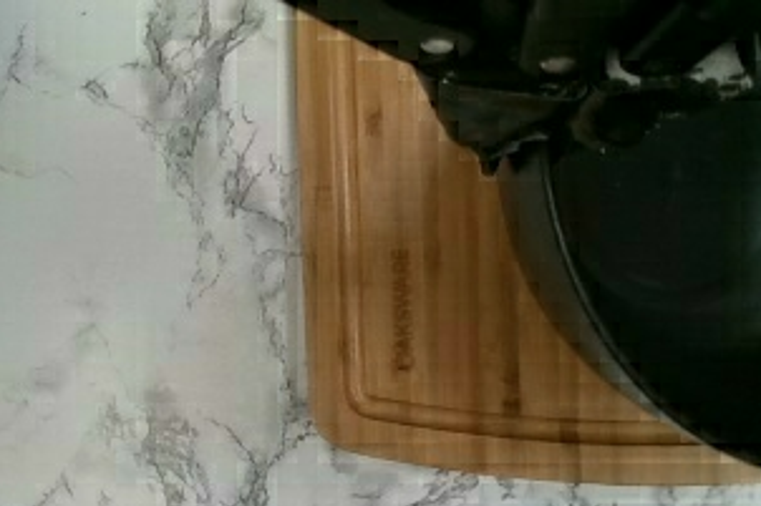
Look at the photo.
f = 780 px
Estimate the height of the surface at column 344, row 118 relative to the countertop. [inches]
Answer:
0.7 inches
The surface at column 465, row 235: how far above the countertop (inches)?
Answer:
0.7 inches
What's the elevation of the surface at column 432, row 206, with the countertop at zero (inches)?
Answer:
0.7 inches
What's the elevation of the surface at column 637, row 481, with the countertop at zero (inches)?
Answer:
0.7 inches
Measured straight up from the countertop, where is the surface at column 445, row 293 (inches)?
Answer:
0.7 inches
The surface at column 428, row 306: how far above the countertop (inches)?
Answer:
0.8 inches
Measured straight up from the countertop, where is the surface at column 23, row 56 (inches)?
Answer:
0.0 inches
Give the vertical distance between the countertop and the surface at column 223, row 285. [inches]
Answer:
0.0 inches
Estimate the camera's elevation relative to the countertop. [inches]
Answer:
13.1 inches
